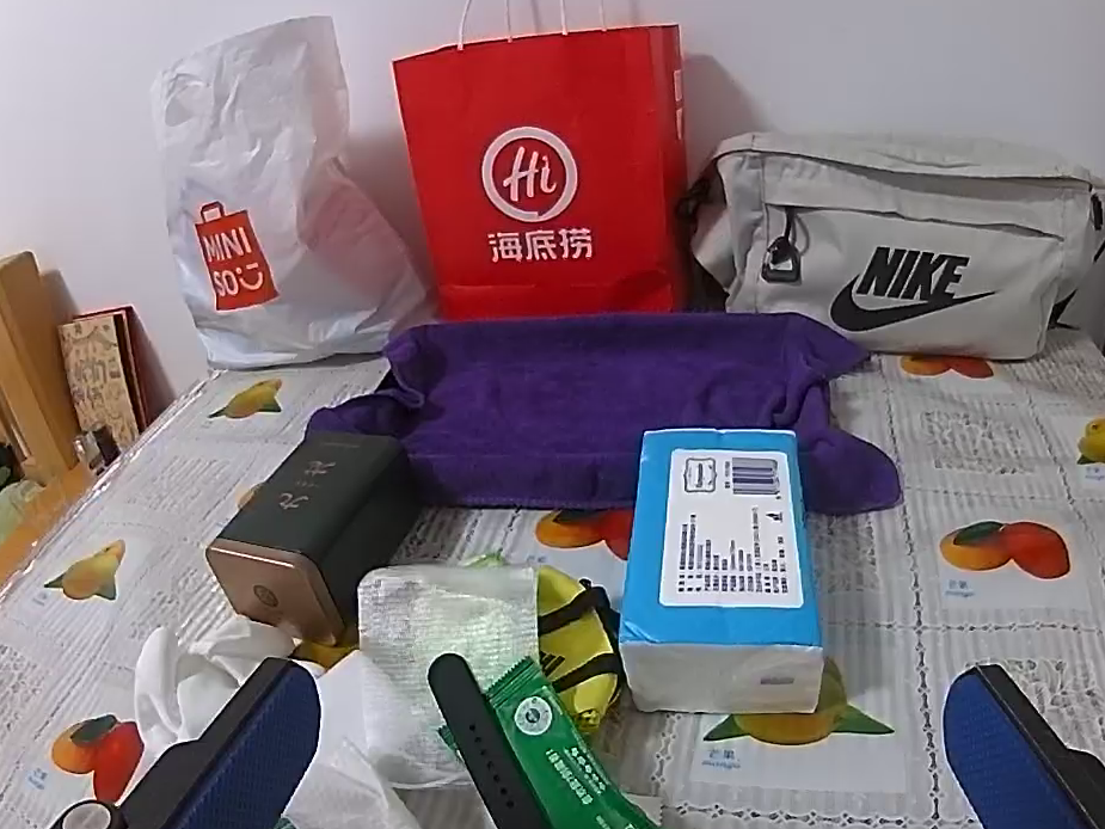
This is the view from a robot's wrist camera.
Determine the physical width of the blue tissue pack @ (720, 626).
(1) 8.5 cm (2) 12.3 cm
1

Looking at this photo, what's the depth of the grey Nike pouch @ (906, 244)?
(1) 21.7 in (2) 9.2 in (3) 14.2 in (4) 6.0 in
1

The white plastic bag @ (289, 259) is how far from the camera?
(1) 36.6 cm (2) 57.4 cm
2

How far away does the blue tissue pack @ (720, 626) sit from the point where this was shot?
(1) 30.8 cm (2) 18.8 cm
1

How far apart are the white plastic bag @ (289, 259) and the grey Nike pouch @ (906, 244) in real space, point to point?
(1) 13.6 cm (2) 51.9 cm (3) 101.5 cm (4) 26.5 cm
2

